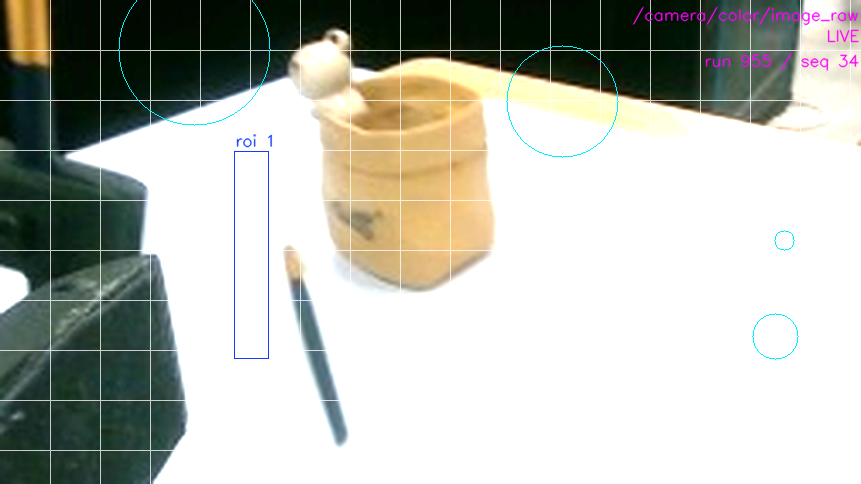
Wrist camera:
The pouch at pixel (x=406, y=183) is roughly 0.075 metres across.
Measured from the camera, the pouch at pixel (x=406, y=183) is 0.310 metres away.
